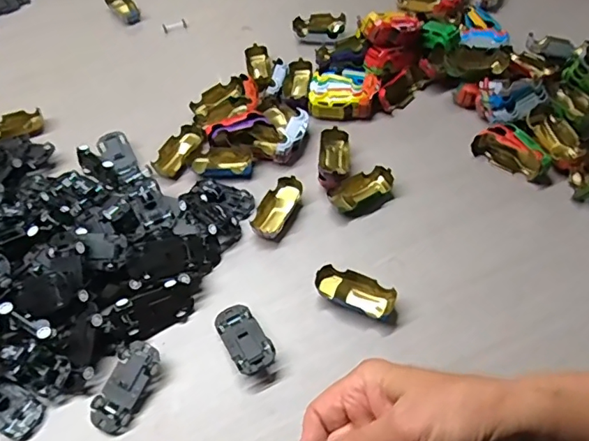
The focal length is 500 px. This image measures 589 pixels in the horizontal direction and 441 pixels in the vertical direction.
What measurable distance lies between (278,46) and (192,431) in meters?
0.459

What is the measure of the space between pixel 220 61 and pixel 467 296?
15.58 inches

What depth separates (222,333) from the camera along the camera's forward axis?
395 millimetres

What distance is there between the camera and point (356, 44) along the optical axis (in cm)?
55.6

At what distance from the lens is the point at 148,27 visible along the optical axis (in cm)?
68.2

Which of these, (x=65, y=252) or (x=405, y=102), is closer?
(x=65, y=252)

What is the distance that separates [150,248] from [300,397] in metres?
0.165

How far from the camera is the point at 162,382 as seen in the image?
384mm

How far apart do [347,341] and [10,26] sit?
655mm

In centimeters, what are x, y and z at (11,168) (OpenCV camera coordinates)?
(-28.9, -5.3, 51.3)

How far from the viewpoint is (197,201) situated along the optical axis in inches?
18.40

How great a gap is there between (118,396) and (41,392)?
5.8cm

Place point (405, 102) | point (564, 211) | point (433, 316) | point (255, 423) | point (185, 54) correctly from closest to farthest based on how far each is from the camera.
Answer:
1. point (255, 423)
2. point (433, 316)
3. point (564, 211)
4. point (405, 102)
5. point (185, 54)

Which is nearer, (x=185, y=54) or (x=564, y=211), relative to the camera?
(x=564, y=211)

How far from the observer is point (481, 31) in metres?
0.566

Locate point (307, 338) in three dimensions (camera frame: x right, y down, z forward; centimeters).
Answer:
(1.0, 9.3, 39.6)

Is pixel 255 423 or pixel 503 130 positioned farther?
pixel 503 130

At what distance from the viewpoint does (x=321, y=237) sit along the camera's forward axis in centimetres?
45.1

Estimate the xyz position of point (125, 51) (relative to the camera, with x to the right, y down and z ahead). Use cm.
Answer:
(-22.3, -22.3, 66.3)

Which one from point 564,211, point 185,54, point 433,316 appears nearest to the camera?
point 433,316

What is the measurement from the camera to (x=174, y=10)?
0.698 meters

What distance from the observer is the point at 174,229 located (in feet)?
1.468

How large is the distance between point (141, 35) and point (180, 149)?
24.3cm
